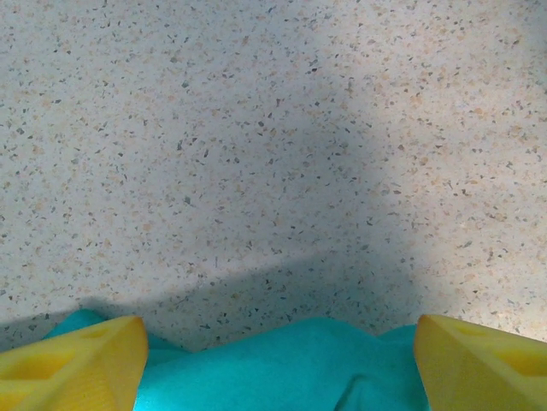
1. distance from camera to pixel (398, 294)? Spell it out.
Seventeen centimetres.
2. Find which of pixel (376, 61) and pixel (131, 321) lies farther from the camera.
Pixel (376, 61).
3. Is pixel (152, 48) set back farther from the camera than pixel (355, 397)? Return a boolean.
True
